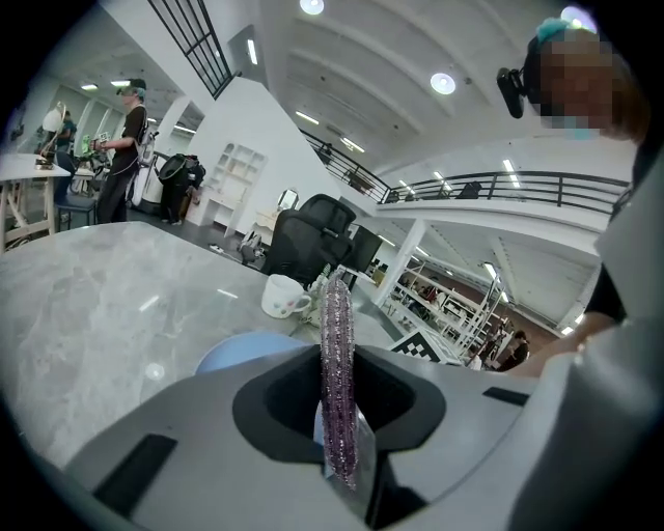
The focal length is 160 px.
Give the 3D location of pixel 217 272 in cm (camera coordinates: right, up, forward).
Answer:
(-37.3, -1.4, 42.9)

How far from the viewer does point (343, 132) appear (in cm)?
437.6

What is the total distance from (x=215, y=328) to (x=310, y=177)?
381.3 centimetres

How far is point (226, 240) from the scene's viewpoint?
273.4 centimetres

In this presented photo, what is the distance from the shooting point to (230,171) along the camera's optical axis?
2714 mm

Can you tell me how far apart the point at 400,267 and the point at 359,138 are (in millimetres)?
4599

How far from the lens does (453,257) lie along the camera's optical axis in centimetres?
400.0

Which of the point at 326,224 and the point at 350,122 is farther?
the point at 350,122

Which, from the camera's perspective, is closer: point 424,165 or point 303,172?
point 303,172

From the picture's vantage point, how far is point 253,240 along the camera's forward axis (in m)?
2.811

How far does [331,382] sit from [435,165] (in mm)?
5365

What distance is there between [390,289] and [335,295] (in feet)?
11.862

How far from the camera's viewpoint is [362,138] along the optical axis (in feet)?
14.570

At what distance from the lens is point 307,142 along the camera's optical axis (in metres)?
3.030

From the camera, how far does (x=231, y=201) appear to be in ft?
9.216

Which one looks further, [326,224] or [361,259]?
[361,259]

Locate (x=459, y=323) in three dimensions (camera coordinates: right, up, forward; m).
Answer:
(2.151, -0.964, 2.231)

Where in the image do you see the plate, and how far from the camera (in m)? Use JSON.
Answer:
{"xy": [244, 351], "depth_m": 0.237}

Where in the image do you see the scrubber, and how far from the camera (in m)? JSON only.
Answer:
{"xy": [337, 373], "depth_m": 0.081}
